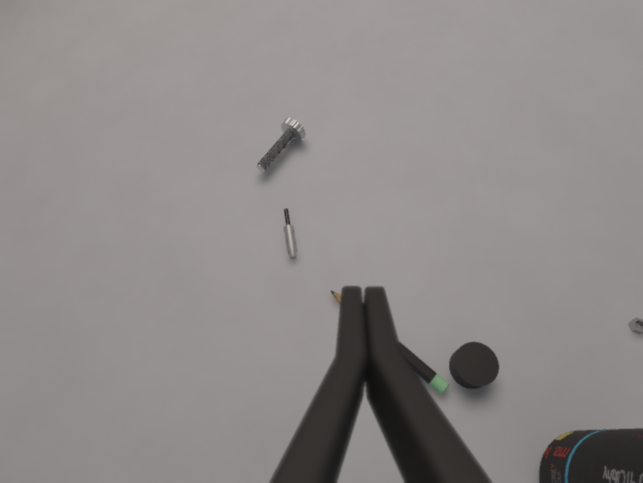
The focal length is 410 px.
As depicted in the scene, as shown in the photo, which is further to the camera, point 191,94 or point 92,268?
point 191,94

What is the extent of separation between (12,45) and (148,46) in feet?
0.55

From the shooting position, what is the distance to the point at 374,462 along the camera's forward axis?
0.28 metres

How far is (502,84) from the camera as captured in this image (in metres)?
0.41

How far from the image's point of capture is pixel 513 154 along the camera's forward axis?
37.1cm

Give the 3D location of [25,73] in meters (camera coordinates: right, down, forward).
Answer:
(-0.330, -0.187, 0.461)

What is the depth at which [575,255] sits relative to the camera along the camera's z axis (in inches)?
12.87

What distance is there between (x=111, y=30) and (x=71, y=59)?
0.06 meters

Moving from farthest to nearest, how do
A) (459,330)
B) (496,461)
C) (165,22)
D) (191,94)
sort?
(165,22) → (191,94) → (459,330) → (496,461)

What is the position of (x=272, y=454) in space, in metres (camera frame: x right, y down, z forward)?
(-0.033, 0.145, 0.281)

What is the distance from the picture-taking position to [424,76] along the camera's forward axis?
16.46 inches

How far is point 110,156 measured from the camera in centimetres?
40.2

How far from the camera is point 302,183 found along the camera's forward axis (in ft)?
1.22

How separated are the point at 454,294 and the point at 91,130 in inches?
15.04

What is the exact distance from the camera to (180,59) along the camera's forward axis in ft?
1.49

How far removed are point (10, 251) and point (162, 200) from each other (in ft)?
0.45

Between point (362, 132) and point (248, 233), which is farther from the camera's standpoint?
point (362, 132)
